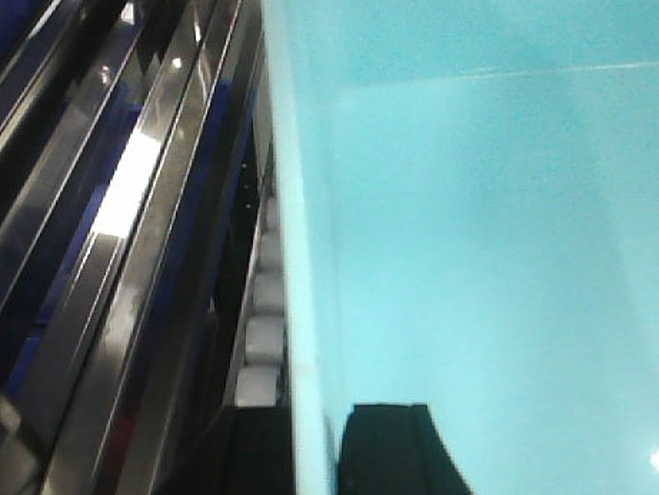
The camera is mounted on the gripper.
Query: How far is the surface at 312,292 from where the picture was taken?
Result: Close to 4.5 inches.
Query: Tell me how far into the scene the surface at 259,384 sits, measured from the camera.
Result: Approximately 15.9 inches.
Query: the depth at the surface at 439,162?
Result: The surface at 439,162 sits about 8.6 inches away.
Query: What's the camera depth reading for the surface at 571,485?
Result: 7.5 inches from the camera.
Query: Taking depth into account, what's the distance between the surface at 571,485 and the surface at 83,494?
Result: Roughly 9.0 inches in a straight line.
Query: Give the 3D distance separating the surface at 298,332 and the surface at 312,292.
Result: The distance is about 0.4 inches.
